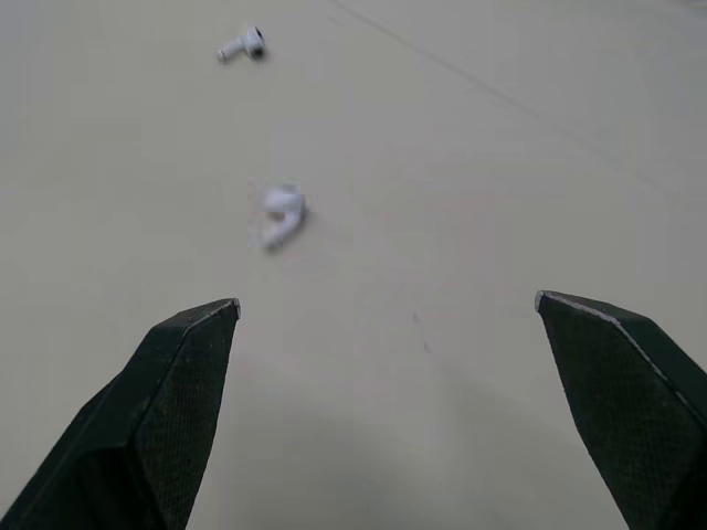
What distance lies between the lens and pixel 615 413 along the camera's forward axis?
7.2cm

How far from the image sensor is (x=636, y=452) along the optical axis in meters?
0.07

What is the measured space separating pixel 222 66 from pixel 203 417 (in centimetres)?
21.9

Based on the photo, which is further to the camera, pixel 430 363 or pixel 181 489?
pixel 430 363

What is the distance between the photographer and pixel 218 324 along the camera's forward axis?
88 mm

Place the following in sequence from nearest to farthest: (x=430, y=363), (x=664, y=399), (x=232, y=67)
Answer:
(x=664, y=399) → (x=430, y=363) → (x=232, y=67)

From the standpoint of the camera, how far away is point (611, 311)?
7.9cm

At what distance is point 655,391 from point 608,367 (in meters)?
0.01

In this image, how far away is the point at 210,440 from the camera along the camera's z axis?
3.22 inches

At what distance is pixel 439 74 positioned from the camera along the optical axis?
10.58 inches

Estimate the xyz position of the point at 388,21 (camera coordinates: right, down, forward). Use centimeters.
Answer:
(2.1, -16.6, 28.8)

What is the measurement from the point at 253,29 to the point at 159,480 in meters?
0.25

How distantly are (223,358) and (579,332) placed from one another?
0.07 meters

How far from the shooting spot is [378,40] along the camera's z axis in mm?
275

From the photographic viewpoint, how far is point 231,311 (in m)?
0.10

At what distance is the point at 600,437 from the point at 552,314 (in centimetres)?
2.8

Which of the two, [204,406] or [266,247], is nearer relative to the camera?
[204,406]

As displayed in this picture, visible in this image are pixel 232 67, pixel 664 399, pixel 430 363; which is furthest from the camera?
pixel 232 67

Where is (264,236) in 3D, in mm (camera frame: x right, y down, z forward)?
(-39, -13, 181)

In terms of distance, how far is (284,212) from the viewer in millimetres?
182

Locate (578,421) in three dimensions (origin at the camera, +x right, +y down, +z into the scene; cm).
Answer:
(4.5, 3.1, 8.6)

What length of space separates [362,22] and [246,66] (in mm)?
91

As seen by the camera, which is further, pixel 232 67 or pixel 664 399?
pixel 232 67
